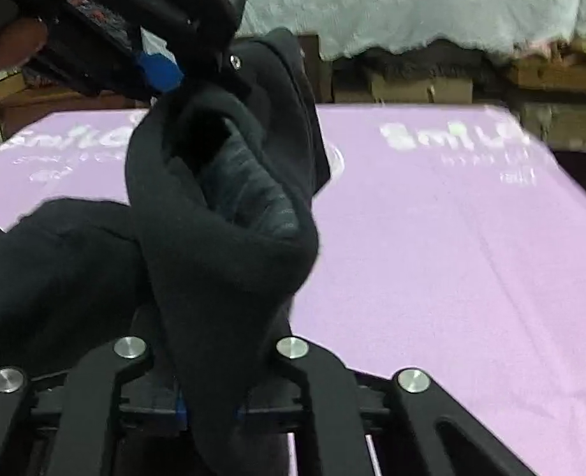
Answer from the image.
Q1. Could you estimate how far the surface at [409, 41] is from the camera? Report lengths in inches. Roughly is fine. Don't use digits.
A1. forty inches

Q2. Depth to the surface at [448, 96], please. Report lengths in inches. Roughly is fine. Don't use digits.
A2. forty-five inches

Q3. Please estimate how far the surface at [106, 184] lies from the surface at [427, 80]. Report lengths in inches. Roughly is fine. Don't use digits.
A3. forty-two inches

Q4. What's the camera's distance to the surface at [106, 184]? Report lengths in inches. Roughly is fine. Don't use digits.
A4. seventeen inches

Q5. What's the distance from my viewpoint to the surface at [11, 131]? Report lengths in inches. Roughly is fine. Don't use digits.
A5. forty-eight inches

